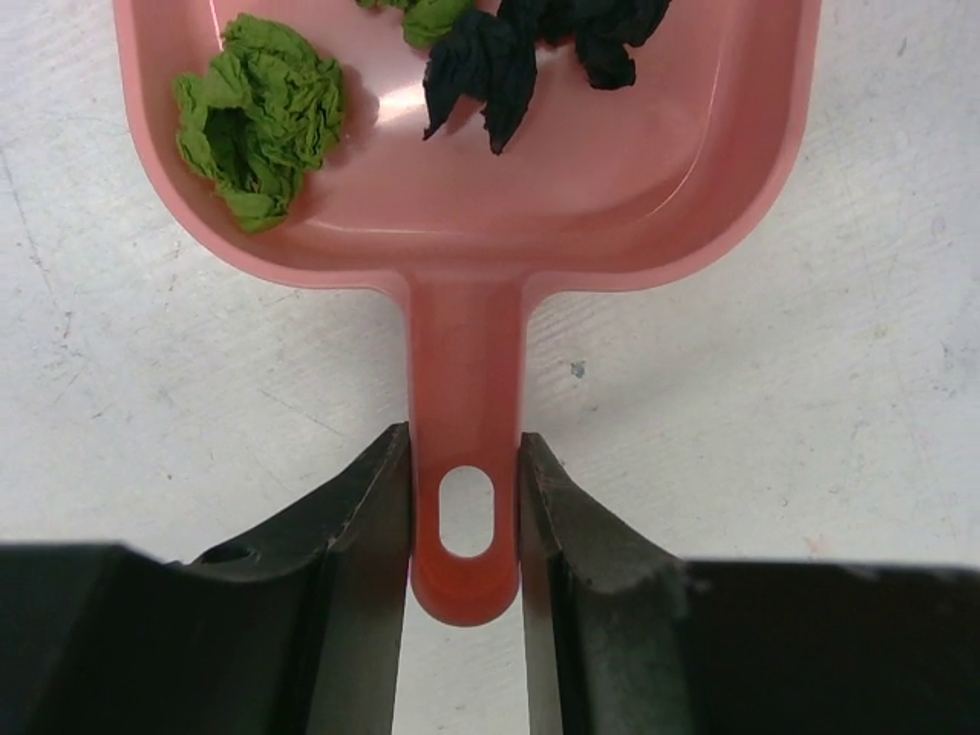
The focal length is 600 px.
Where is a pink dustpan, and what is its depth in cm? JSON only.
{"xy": [620, 190], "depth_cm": 15.8}
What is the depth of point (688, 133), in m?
0.15
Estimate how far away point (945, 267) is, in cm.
17.7
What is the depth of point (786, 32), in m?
0.13
